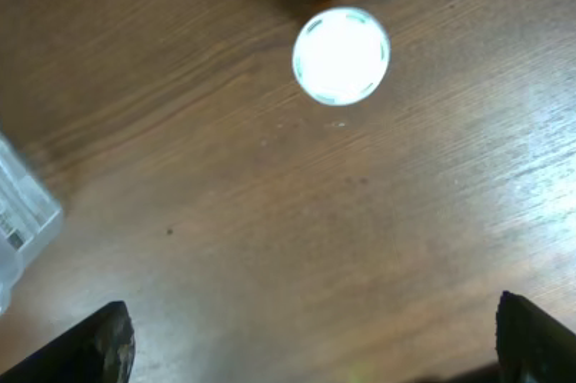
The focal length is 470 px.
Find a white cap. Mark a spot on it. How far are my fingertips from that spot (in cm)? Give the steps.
Where the fingertips would meet: pixel (295, 327), depth ≈ 9.5 cm
White cap: pixel (343, 39), depth ≈ 16.3 cm
Forward = object depth − fingertip depth = 16.3 − 9.5 = 6.8 cm
Right of the fingertips ≈ 1.7 cm
Down from the fingertips ≈ -7.6 cm
Total distance = √(forward² + right² + down²) = √(6.8² + 1.7² + (-7.6)²) = 10.3 cm
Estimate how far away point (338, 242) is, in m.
0.353
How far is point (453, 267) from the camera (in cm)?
35.8
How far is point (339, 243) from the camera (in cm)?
35.4
